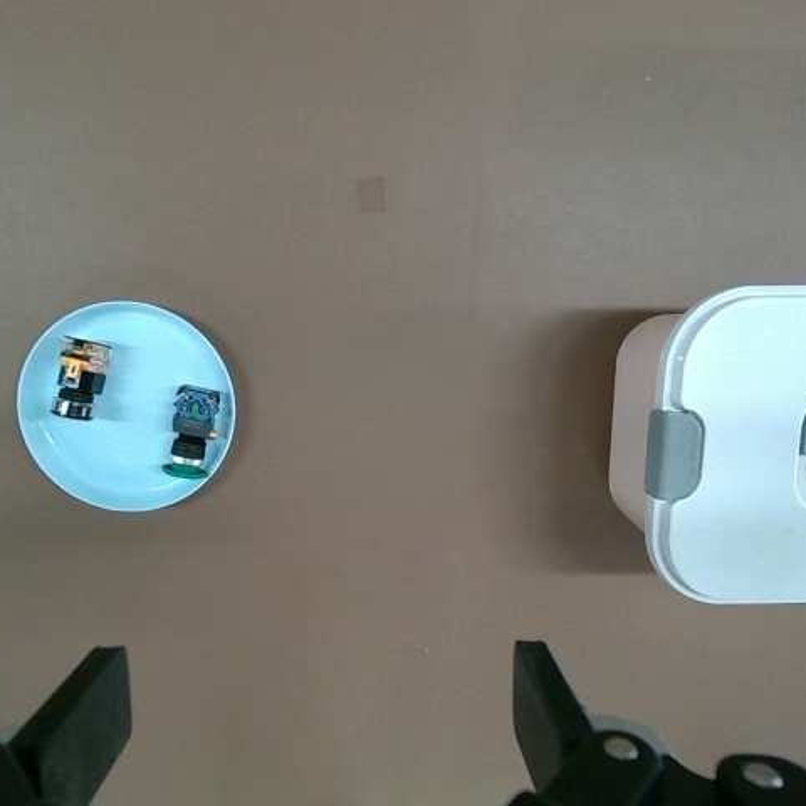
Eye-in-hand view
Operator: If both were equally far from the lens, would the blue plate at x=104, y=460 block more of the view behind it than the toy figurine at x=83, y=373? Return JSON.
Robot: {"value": "yes"}
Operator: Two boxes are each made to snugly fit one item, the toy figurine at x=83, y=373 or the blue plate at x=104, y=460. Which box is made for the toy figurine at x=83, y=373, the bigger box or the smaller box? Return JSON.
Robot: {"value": "the smaller box"}
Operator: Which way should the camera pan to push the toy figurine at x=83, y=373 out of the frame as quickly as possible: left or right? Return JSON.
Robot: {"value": "right"}
